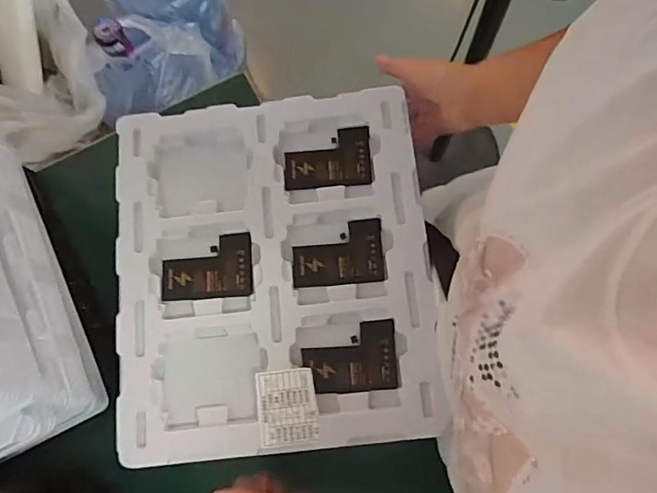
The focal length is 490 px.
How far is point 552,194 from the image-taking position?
236 mm

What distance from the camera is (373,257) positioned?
43.7 cm

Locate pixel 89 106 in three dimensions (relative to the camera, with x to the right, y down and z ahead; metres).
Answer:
(-0.499, -0.294, 1.017)

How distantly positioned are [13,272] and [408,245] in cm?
35.2

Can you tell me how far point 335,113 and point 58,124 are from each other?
0.695m

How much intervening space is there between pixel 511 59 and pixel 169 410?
16.85 inches

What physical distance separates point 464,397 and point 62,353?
14.25 inches

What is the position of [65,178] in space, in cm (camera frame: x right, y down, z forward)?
(-31.1, -8.0, 57.5)

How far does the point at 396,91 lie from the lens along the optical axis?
0.465 meters

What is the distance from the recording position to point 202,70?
106.5 centimetres

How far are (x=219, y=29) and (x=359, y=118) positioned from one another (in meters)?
0.951

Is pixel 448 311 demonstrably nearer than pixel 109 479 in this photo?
Yes

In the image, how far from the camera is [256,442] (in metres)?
0.399

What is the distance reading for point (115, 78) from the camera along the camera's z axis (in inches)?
38.93

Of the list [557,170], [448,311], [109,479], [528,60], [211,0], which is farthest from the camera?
[211,0]

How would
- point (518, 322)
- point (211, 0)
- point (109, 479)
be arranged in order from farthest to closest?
point (211, 0) > point (109, 479) > point (518, 322)

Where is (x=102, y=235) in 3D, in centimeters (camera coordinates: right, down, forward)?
(-26.7, -1.3, 57.4)

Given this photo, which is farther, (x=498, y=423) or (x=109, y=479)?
(x=109, y=479)

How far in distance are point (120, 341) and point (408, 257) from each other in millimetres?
261

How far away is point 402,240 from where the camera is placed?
435 mm

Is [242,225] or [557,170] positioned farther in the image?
[242,225]

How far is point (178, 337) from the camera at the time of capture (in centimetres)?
42.7

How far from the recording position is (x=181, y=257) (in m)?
0.447
